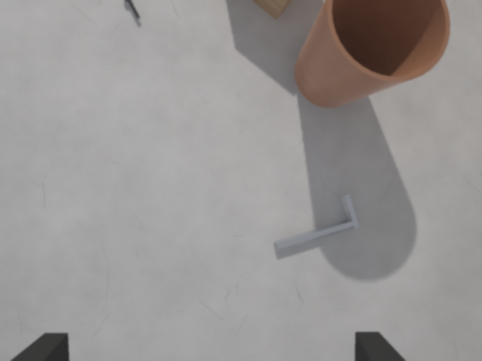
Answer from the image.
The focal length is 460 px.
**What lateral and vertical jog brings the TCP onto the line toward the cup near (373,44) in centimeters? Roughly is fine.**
right by 11 centimetres, then up by 13 centimetres

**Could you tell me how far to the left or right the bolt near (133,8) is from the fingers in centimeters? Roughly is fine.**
left by 8 centimetres

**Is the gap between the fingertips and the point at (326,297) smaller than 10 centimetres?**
no

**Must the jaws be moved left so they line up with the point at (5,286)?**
yes

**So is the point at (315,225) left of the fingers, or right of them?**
right

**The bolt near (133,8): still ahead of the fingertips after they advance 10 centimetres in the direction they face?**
yes

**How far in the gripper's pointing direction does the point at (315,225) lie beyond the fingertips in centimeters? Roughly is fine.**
23 centimetres

